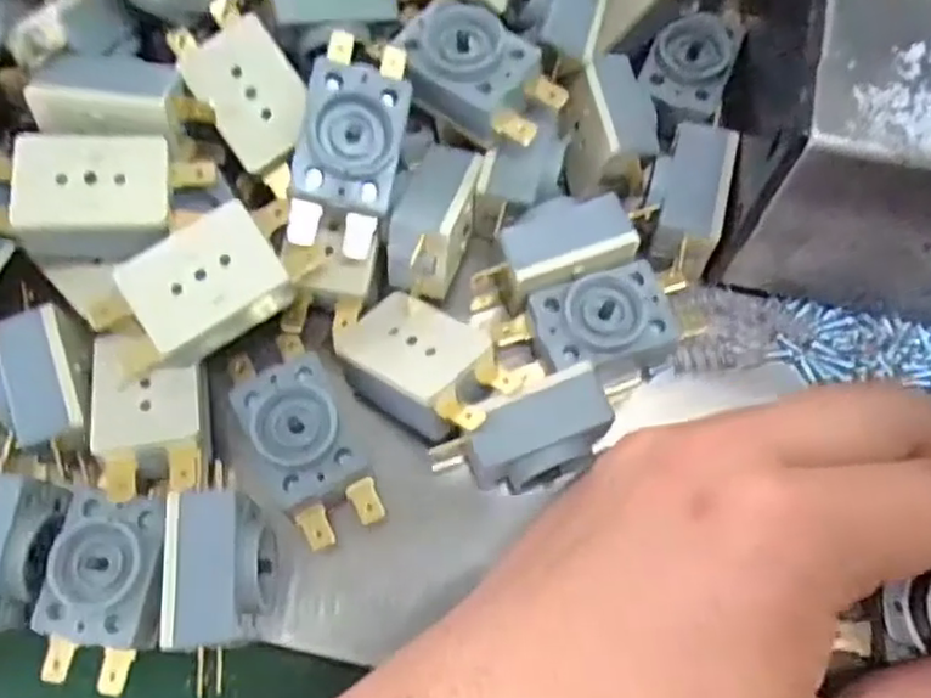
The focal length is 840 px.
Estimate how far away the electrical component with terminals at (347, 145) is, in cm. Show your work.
Opposite edges: (391, 45), (344, 258)
Real span ≈ 5.8 cm
Span in pixels = √((391 - 344)² + (258 - 45)²) = 218 px
Distance from the camera = focal length · real span / span in pixels = 840 · 5.8 / 218 = 22.3 cm
